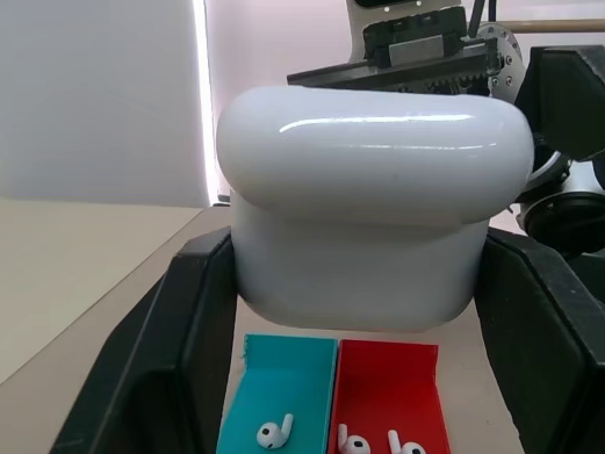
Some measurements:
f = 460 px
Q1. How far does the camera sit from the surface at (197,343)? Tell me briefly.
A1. The z-distance from the camera to the surface at (197,343) is 2.7 in.

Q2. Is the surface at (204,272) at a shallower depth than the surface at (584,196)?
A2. yep

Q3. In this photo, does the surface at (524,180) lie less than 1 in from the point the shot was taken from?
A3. nope

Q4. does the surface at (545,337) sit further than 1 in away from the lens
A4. yep

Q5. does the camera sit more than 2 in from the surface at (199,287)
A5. yep

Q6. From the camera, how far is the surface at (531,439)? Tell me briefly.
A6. Looking through the camera, the surface at (531,439) is about 2.8 in away.

